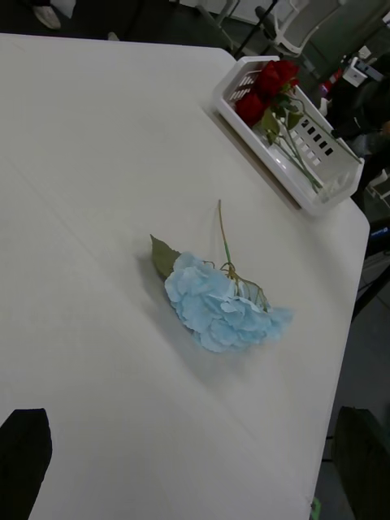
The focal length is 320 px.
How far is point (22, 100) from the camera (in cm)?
40.7
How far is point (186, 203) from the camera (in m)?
0.506
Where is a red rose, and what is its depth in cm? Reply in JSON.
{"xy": [249, 109], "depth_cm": 72.3}
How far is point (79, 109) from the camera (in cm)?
46.2
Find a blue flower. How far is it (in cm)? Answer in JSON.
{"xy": [205, 301], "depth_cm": 37.3}
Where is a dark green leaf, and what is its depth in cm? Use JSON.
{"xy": [162, 257], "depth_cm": 41.0}
